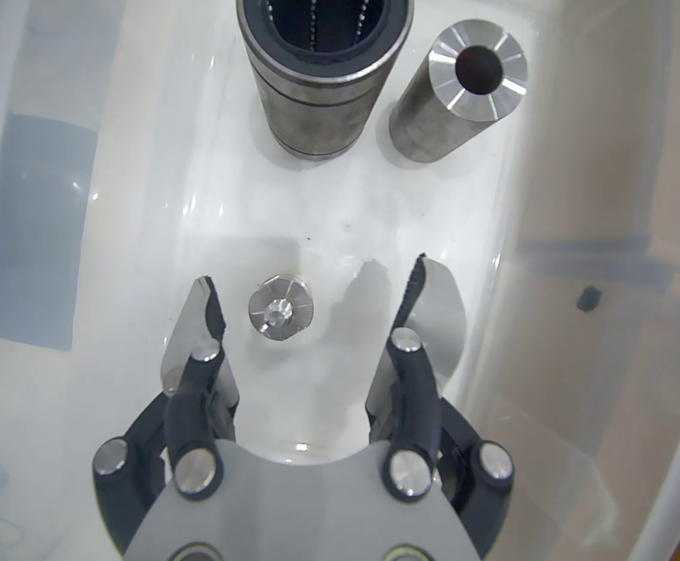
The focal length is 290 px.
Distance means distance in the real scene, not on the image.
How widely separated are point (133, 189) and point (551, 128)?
0.217 metres

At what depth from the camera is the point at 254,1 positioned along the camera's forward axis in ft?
0.243

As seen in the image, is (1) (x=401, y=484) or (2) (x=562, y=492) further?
(2) (x=562, y=492)

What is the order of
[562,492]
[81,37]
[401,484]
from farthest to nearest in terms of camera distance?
1. [81,37]
2. [562,492]
3. [401,484]

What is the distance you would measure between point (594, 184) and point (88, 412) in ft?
0.918

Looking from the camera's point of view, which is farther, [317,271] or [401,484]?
[317,271]

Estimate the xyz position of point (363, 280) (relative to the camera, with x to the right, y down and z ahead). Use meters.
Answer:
(0.012, 0.000, 0.158)

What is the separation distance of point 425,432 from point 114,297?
0.161 meters

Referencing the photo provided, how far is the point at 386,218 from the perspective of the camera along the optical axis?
15.6 cm

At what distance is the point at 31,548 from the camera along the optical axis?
0.531 feet

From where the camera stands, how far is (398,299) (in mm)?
161

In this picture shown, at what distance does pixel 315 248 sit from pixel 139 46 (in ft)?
0.456

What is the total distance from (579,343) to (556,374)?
1.7 cm

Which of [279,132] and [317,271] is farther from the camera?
[317,271]

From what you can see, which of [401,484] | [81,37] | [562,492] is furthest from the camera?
[81,37]

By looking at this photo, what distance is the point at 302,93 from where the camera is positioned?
3.34 inches

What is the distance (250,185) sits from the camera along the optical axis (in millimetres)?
145

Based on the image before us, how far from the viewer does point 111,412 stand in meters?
0.150

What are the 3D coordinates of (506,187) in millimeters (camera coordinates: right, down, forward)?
(91, -51, 160)

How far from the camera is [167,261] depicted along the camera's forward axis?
14.4 cm

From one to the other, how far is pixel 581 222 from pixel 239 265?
0.159m

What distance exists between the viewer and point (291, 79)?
79 mm

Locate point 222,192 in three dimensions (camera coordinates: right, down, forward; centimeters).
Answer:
(-6.2, -4.6, 14.4)
